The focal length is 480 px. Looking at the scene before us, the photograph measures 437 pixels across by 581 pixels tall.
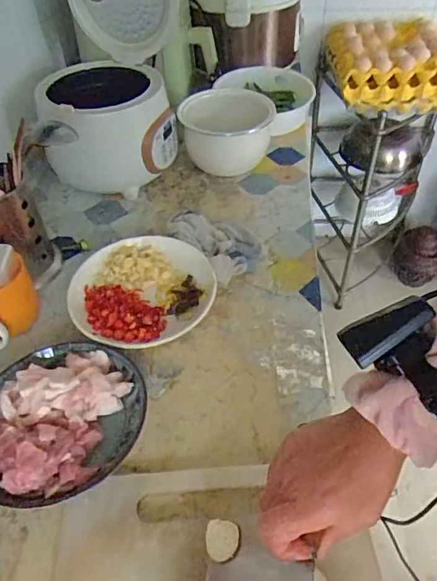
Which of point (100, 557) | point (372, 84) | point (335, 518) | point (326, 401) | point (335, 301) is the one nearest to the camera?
point (335, 518)

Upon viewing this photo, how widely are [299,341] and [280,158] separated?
0.452 meters

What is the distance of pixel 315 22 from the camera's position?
4.228 feet

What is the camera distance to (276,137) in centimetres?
102.9

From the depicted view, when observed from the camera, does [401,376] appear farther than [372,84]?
No

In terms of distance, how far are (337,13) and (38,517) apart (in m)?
1.486

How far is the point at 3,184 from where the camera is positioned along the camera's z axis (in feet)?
2.052

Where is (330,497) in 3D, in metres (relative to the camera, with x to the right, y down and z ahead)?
(0.080, 0.147, 0.351)

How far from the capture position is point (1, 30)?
87.4 centimetres

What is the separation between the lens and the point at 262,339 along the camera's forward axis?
0.655m

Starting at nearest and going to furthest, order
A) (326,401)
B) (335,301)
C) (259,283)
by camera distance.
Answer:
(326,401) < (259,283) < (335,301)

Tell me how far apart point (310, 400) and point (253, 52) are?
91.0cm

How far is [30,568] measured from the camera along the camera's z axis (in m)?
0.482

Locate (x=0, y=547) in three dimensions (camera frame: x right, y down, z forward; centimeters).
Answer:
(-21.6, 25.4, 49.3)

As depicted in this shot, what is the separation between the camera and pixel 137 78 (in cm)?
88.1

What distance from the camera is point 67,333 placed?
701mm

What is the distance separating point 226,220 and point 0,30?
576 millimetres

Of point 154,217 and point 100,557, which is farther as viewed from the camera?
point 154,217

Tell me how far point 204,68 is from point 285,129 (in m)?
0.292

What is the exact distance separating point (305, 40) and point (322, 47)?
12.1 cm

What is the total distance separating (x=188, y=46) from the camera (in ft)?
3.414

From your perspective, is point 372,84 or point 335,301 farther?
point 335,301

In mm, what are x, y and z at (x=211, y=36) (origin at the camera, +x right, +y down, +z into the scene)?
(-17, -587, 1059)
